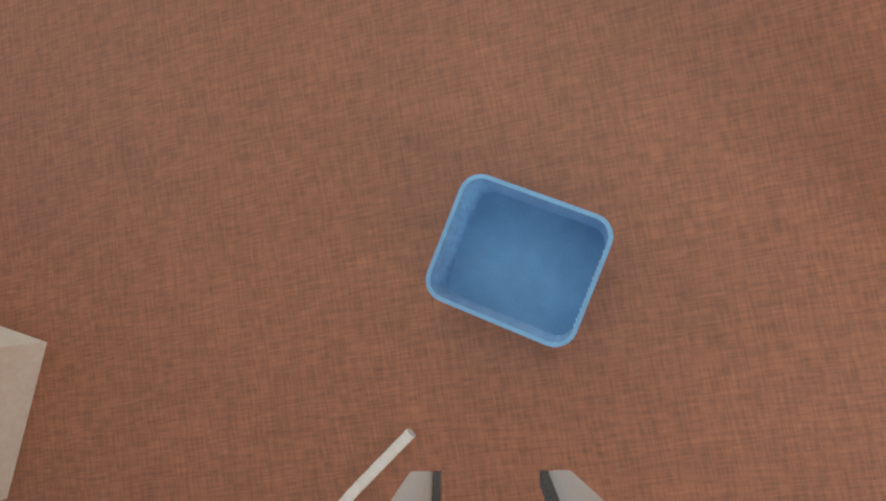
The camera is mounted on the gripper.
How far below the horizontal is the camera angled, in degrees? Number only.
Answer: 76
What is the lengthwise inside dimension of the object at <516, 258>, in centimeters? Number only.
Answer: 8.0
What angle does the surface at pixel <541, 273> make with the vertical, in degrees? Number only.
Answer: 90
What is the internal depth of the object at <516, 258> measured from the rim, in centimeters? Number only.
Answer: 4.7
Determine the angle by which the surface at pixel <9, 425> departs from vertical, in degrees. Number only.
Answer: 0
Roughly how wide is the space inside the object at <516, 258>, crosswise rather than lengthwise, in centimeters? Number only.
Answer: 6.7
